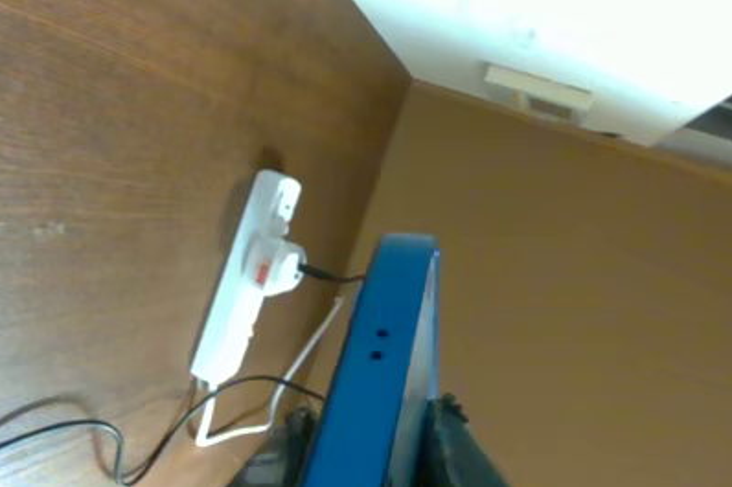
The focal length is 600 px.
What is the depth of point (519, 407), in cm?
85.5
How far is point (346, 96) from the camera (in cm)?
69.7
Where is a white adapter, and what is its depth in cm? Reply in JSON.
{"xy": [260, 274], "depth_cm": 52.9}
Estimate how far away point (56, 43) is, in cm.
29.7
